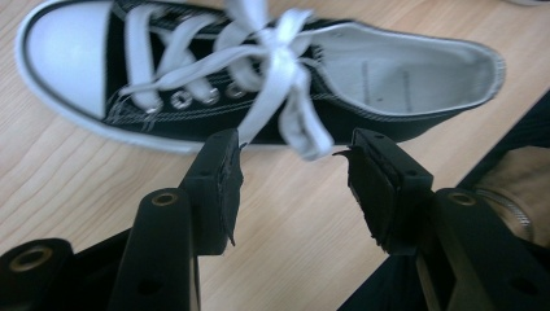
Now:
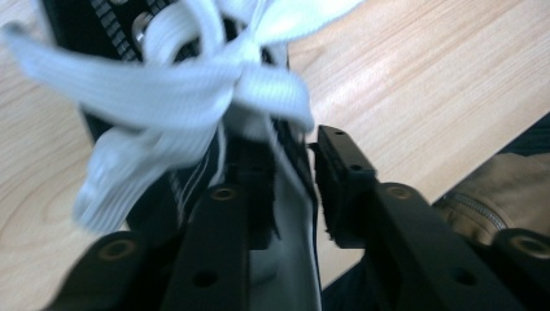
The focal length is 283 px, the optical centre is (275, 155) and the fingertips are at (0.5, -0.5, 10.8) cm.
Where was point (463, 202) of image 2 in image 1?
[484, 195]
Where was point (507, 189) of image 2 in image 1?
[524, 180]
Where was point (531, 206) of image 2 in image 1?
[547, 192]
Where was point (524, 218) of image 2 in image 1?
[541, 202]
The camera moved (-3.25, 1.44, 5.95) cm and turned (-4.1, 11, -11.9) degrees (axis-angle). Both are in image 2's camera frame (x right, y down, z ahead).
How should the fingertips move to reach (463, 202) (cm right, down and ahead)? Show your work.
Match in image 1: (484, 195)
Lens distortion: small
Corrected for the turn = (484, 195) rotated by (4.1, -11, 11.9) degrees = (399, 203)
Shift in x = 399 - 463 = -64 px
Pixels from centre = 399 - 275 = 124 px
Depth = (focal length × move right - pixels from centre × move ahead) / shift = (283 × (-3.25) - 124 × 5.95) / (-64) = (-919.75 - 737.8) / (-64) = -1657.55 / (-64) = 25.9 cm
Right of the camera ≈ 17.5 cm
Down from the camera ≈ 4.4 cm
From the fingertips = (right, down, depth) - fingertips = (17.5, 4.4, 25.9) - (0.5, -0.5, 10.8) = (17.0, 4.9, 15.1) cm
Would the fingertips close on that exact spot? no
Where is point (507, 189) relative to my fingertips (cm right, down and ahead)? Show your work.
Match in image 1: (524, 180)
Lens distortion: small
Corrected for the turn = (524, 180) rotated by (4.1, -11, 11.9) degrees = (433, 197)
Shift in x = 433 - 507 = -74 px
Pixels from centre = 433 - 275 = 158 px
Depth = (focal length × move right - pixels from centre × move ahead) / shift = (283 × (-3.25) - 158 × 5.95) / (-74) = (-919.75 - 940.1) / (-74) = -1859.85 / (-74) = 25.1 cm
Right of the camera ≈ 20.9 cm
Down from the camera ≈ 3.1 cm
From the fingertips = (right, down, depth) - fingertips = (20.9, 3.1, 25.1) - (0.5, -0.5, 10.8) = (20.4, 3.6, 14.3) cm
Would the fingertips close on that exact spot? no
